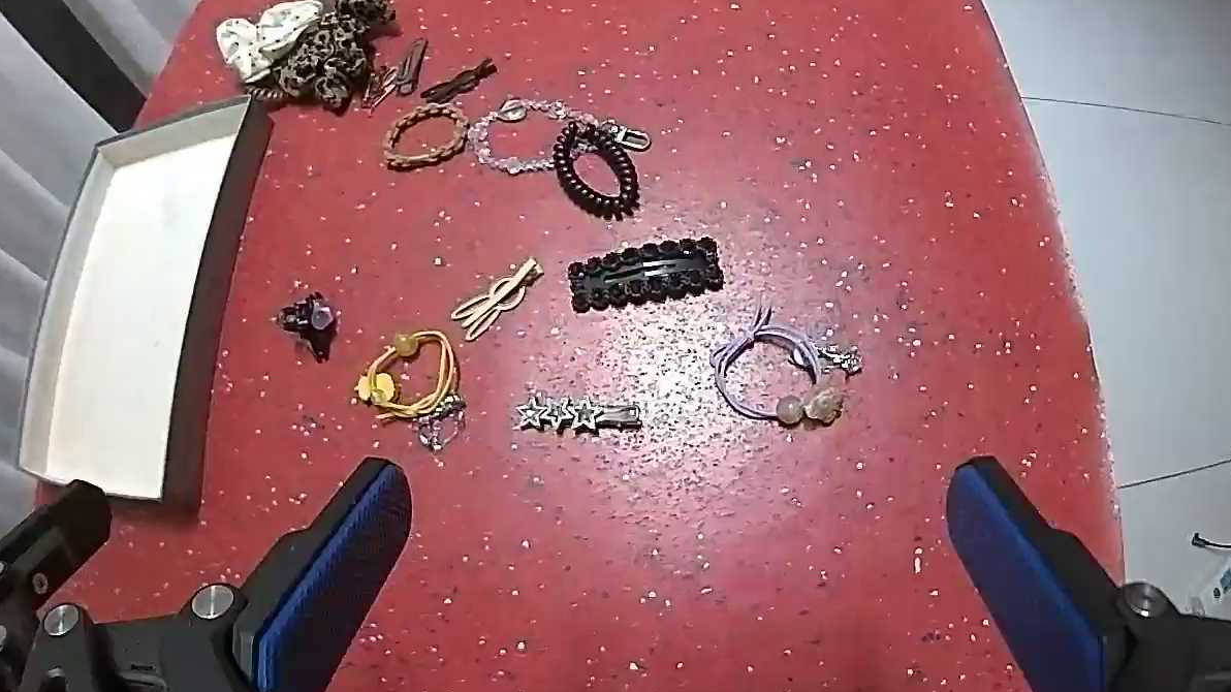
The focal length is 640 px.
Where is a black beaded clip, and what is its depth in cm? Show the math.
Position in the image: (661, 271)
Edges: (570, 284), (719, 262)
Size in pixels = √((719 − 570)² + (284 − 262)²) = 151 px
True size ≈ 8.0 cm
Distance = focal length × true size ÷ size in pixels = 640 × 8.0 ÷ 151 = 33.9 cm
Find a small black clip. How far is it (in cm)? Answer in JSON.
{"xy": [483, 70], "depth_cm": 40.4}
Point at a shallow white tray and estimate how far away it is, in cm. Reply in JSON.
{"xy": [156, 369], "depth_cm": 32.5}
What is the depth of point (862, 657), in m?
0.26
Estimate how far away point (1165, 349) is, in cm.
87.7
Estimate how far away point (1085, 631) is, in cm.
5.9
